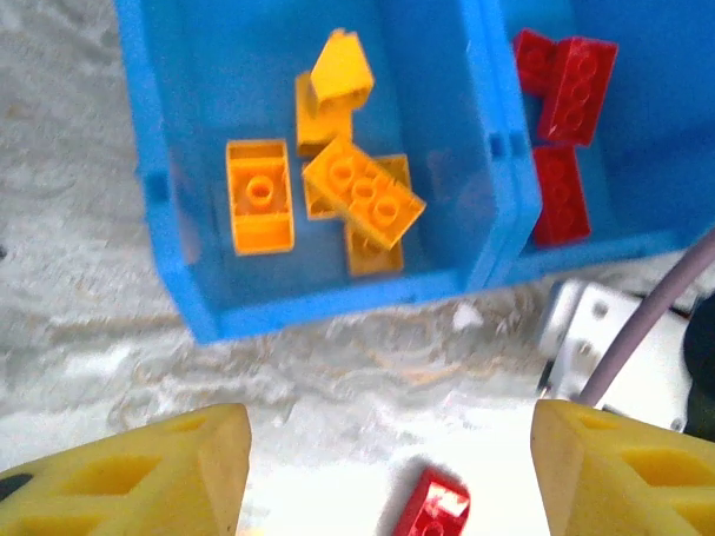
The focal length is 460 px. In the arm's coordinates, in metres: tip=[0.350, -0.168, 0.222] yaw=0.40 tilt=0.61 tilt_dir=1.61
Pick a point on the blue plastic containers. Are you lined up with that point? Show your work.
Blue plastic containers: at (153, 194)
Going straight down, the gripper lands at: (312, 349)
Offset right in the picture: about -0.069 m
Offset up in the picture: about 0.067 m
Picture right, in the arm's axes = (cos(yaw), sin(yaw)) = (cos(0.40), sin(0.40)) = (0.921, 0.389)
Picture up, in the arm's axes = (-sin(yaw), cos(yaw)) = (-0.389, 0.921)
Move = offset right * picture right + offset up * picture up = -0.069 * (0.921, 0.389) + 0.067 * (-0.389, 0.921) = (-0.090, 0.035) m
Goal = tip + move = (0.350, -0.168) + (-0.090, 0.035) = (0.260, -0.133) m
Length of the move = sqrt((-0.090)^2 + 0.035^2) = 0.097 m
Lined up (within 0.02 m)? 0.097 >= 0.02, so no
